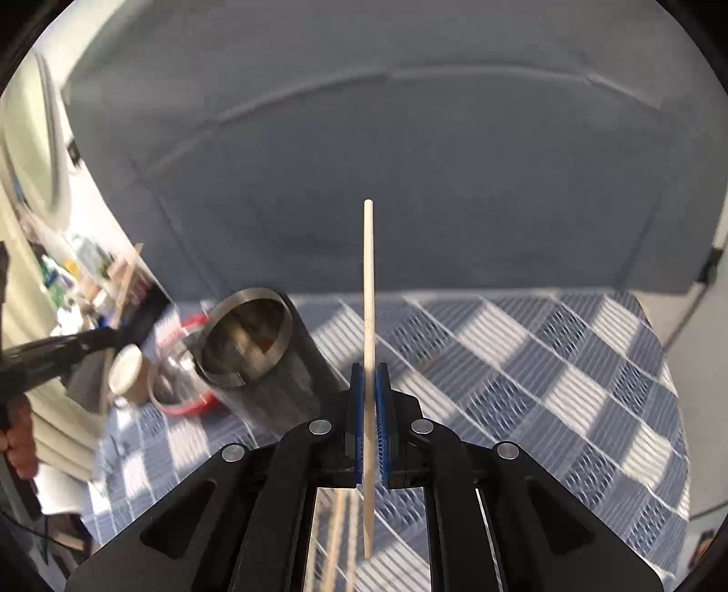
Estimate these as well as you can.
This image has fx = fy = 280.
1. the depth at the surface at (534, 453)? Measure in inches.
The depth is 9.2 inches.
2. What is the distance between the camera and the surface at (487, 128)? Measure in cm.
Looks like 21.9 centimetres.
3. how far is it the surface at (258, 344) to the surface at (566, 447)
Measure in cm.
Roughly 35.9 centimetres.
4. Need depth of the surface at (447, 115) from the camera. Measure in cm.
Looks like 22.0 centimetres.
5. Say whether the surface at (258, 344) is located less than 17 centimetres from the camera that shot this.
no
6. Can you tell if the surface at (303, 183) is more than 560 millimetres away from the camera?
no
